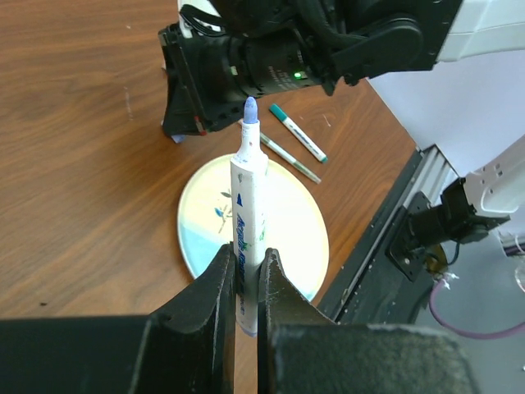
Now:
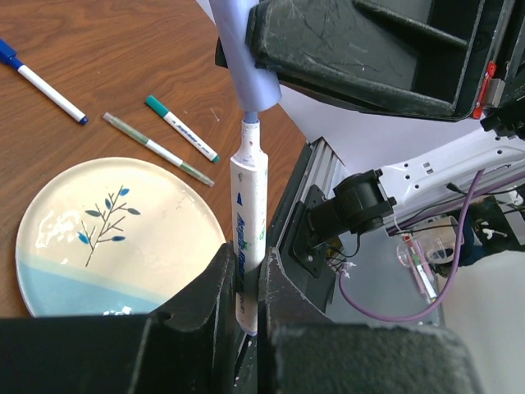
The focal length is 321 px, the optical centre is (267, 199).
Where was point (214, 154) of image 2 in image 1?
[323, 155]
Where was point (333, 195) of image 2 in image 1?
[439, 203]
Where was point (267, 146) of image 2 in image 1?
[372, 151]
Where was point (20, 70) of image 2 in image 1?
hidden
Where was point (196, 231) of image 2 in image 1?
[302, 220]
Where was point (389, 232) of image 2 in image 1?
[507, 252]
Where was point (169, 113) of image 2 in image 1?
[287, 118]
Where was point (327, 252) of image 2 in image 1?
[429, 259]
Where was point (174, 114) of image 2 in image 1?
[291, 119]
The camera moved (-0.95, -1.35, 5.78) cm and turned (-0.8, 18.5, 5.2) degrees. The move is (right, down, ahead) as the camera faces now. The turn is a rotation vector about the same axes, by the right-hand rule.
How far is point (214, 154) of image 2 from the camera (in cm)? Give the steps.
Match in image 1: (323, 155)
Lens distortion: small
Without the rotation = (323, 155) rotated by (0.8, -18.5, -5.2) degrees = (214, 150)
Disparity in y = 150 - 154 = -4 px, too small to triangulate
Estimated depth ≈ 45.6 cm
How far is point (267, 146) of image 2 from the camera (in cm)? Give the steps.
Match in image 1: (372, 151)
Lens distortion: small
Without the rotation = (372, 151) rotated by (0.8, -18.5, -5.2) degrees = (260, 144)
Disparity in x = 260 - 267 = -7 px, too small to triangulate
Estimated depth ≈ 59.6 cm
